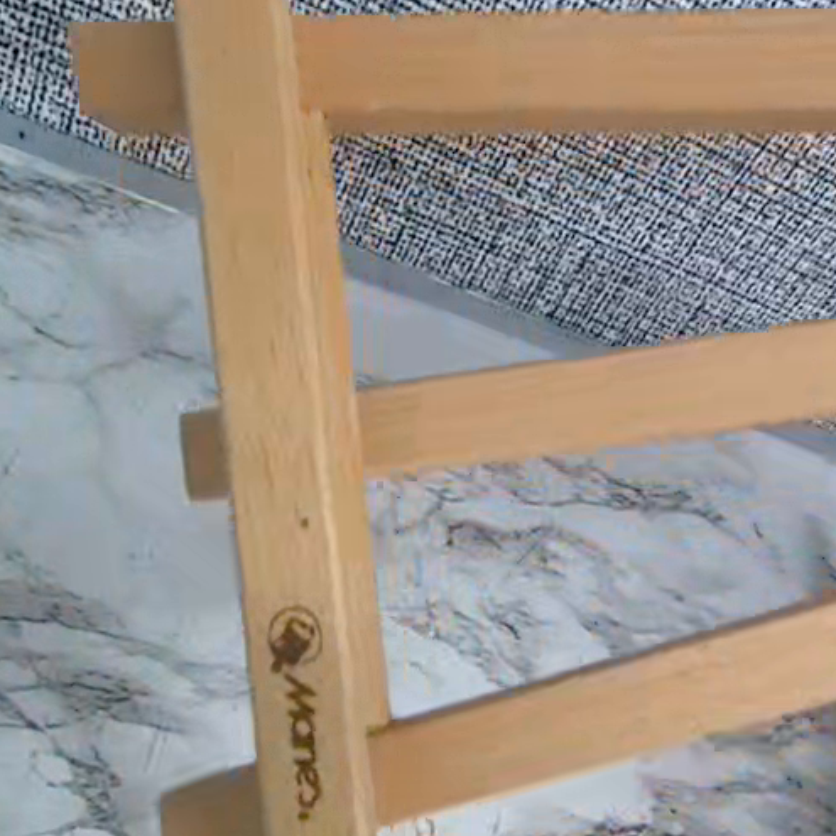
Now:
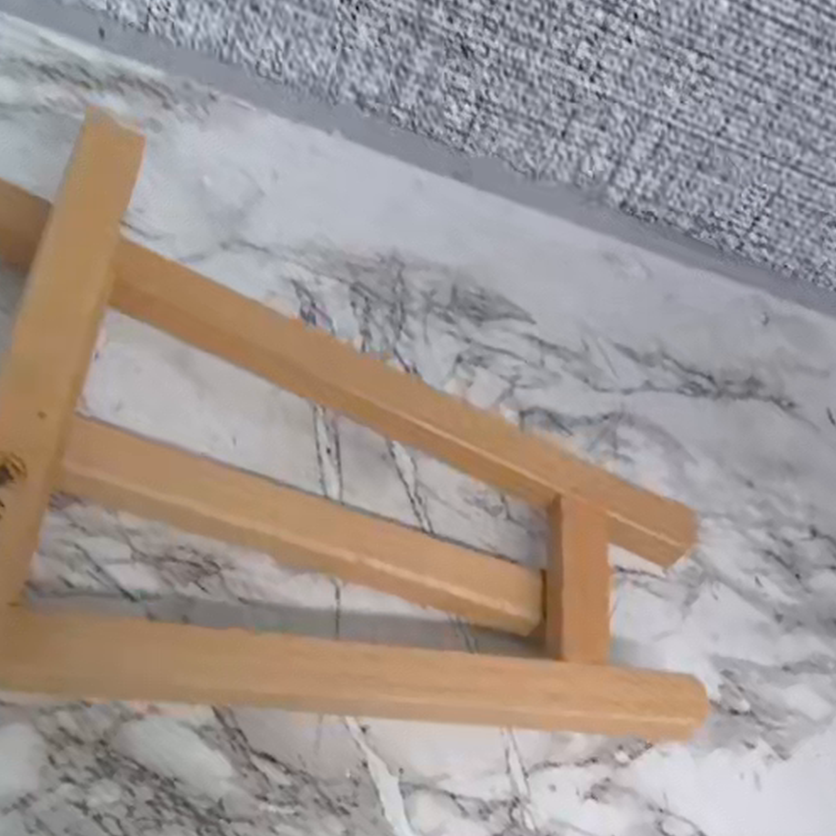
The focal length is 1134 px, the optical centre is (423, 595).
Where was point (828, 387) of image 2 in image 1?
[754, 500]
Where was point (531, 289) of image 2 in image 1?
hidden
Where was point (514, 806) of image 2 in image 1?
out of view
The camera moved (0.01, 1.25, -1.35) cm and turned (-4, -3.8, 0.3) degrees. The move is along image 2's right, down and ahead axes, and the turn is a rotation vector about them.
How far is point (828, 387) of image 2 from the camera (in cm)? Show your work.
In image 1: (754, 500)
Lens distortion: small, but non-square pixels can throw off triangulation
Depth by eye: about 54.9 cm
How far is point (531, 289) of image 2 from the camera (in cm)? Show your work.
In image 1: hidden, so can't triangulate
Depth by eye: about 48.7 cm
